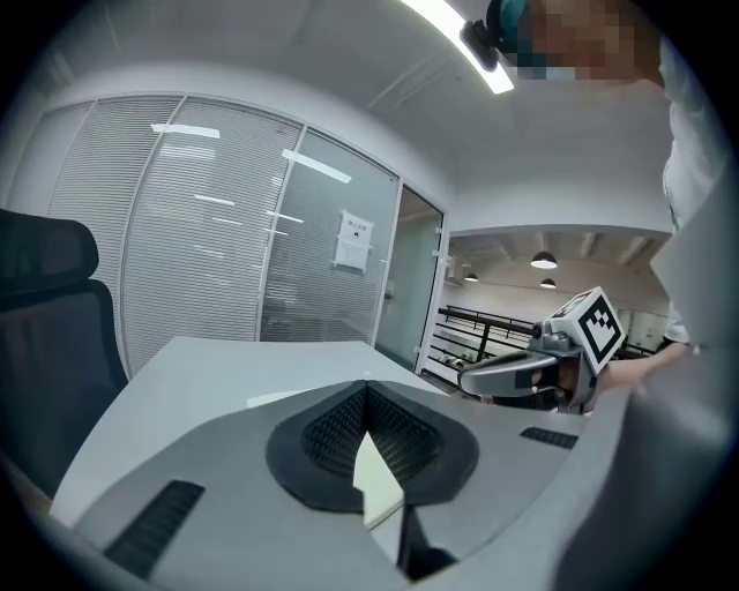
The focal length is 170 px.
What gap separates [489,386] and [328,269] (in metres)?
1.229

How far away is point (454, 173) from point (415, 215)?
100.7 cm

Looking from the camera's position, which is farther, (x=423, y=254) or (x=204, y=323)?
(x=423, y=254)

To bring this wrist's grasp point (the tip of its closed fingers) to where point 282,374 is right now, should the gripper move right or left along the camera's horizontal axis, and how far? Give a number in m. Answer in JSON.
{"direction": "left", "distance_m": 0.255}

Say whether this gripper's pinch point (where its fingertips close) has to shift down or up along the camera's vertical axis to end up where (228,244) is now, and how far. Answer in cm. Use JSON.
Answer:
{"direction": "up", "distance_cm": 36.8}

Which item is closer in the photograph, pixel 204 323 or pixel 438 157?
pixel 204 323

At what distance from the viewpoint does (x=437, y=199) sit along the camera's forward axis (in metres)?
1.826

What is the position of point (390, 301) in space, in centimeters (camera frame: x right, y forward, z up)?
(27.2, 190.0, -5.8)

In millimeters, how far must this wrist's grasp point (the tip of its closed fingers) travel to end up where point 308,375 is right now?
461

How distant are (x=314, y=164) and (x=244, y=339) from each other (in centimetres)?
131.3

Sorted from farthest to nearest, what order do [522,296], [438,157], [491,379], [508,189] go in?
[522,296] > [438,157] > [508,189] > [491,379]

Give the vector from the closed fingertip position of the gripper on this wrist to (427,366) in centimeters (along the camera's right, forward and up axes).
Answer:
(78.4, 197.2, -84.7)

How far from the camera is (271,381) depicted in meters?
0.414

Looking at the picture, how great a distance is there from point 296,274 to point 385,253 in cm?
78.6

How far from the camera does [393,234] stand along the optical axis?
60.59 inches

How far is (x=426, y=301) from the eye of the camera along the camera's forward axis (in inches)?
79.12

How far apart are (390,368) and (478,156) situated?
2.810 meters

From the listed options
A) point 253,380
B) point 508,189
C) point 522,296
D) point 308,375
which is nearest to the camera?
point 253,380

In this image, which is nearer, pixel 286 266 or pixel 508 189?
pixel 286 266

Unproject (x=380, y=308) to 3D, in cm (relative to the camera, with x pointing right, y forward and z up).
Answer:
(13.0, 157.3, -11.1)

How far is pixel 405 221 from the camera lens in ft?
5.992

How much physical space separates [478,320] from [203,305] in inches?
94.63

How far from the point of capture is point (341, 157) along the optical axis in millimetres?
1147

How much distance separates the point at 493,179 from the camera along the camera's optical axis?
5.247 feet

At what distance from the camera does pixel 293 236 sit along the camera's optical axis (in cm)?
108.5

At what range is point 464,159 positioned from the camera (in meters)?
1.897

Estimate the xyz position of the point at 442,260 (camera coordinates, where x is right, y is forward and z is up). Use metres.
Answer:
(0.928, 1.986, 0.441)
